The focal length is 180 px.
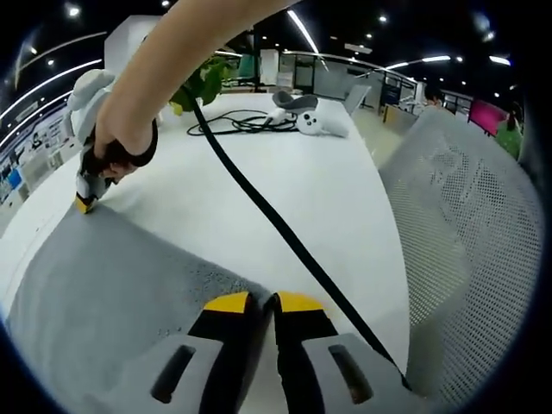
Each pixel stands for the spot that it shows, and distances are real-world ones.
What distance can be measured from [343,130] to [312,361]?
1.562 feet

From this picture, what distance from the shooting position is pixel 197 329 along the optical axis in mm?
64

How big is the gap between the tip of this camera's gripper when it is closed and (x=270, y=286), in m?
0.013

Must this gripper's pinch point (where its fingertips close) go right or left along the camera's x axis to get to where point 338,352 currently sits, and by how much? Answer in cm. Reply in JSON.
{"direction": "right", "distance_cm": 2.9}

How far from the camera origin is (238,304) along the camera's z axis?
0.294 feet

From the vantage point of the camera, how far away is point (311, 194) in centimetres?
22.6

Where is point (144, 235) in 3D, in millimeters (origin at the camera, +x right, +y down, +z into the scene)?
(-135, 28, 163)

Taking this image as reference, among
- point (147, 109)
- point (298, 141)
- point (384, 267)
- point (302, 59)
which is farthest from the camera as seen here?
point (302, 59)

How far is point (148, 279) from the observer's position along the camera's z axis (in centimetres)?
12.2

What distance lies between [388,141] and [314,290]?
4252 mm

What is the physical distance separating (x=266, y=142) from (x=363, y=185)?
211mm

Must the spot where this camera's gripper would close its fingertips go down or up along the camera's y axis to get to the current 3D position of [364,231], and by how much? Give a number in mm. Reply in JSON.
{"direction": "up", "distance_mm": 27}

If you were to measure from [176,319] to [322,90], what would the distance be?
6.284 meters

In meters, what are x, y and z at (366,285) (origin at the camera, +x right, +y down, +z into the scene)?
(0.083, 0.065, 0.131)

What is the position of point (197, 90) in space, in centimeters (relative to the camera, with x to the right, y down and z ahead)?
(-19.6, -32.6, 39.1)

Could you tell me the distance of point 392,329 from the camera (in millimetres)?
97

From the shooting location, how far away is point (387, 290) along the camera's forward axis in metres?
0.125

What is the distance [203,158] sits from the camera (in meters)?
0.302

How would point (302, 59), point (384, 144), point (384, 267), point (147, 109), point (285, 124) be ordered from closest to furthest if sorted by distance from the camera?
point (147, 109) → point (384, 267) → point (285, 124) → point (384, 144) → point (302, 59)

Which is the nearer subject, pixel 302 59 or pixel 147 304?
pixel 147 304

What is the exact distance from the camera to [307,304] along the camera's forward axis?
0.292 ft

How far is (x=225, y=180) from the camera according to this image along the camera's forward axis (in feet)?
0.802

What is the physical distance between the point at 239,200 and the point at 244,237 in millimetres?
57

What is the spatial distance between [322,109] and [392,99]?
19.029 feet

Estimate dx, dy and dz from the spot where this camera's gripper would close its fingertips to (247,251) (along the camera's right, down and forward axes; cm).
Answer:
(-1.8, -1.4, 3.4)

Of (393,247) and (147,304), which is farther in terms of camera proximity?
(393,247)
